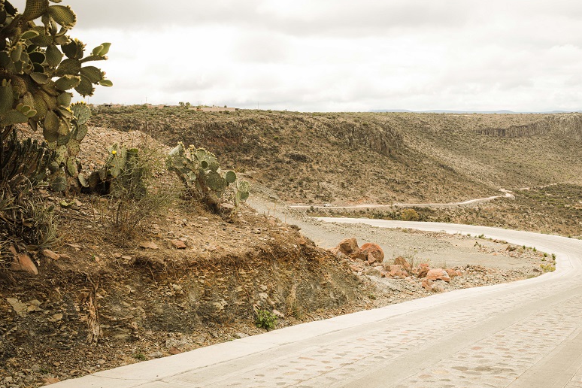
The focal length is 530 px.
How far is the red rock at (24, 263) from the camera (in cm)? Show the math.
Endpoints: (11, 263), (37, 269)
Real span ≈ 33.2 cm
Span in the image = √((37 − 11)² + (269 − 263)²) = 27 px
Depth = focal length × real span / span in the image = 530 × 33.2 / 27 = 651.7 cm
